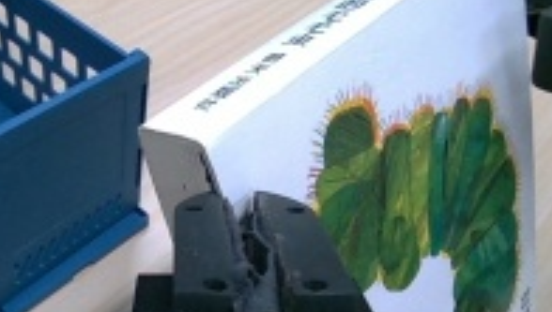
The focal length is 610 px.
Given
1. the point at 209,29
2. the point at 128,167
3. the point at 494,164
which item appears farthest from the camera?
the point at 209,29

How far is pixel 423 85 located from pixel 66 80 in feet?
0.57

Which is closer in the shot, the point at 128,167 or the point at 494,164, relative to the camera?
the point at 494,164

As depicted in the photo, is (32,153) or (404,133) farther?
(32,153)

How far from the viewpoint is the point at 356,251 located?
151 mm

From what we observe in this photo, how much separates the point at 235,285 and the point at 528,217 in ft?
0.59

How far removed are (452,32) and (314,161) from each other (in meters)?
0.07

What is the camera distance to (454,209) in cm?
18.9

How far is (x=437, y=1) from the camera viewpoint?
0.16 m

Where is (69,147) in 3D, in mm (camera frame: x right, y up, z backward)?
(-78, 3, -223)

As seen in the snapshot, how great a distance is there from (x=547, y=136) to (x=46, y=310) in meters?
0.32

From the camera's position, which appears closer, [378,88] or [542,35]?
[378,88]

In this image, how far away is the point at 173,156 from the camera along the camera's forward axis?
10.4cm

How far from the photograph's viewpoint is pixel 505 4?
0.19 meters

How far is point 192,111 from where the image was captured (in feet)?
0.35

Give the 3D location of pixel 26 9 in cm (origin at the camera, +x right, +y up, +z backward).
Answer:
(-11.3, 6.7, -27.1)

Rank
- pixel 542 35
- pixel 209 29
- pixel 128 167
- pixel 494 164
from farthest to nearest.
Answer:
pixel 209 29 → pixel 128 167 → pixel 494 164 → pixel 542 35

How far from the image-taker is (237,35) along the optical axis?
431 millimetres

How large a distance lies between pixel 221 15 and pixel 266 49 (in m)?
0.32

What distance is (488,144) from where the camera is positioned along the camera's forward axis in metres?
0.20

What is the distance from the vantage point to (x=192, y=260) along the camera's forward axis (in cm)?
8.1

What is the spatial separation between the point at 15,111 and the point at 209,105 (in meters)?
0.25

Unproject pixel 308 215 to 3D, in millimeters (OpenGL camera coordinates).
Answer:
(5, -10, -100)
